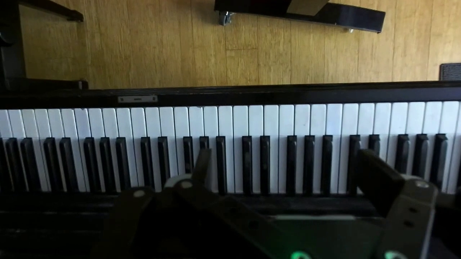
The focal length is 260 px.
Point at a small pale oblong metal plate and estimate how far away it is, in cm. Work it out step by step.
Pixel: (137, 98)
Edges: (117, 99), (157, 98)
Span in pixels = sqrt((157 - 117)^2 + (99 - 98)^2) = 40 px
Actual span ≈ 6.8 cm
Depth = focal length * actual span / span in pixels = 260 * 6.8 / 40 = 44.2 cm
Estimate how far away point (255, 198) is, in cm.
42.5
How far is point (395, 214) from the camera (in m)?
0.090
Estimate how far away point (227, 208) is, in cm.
9.2
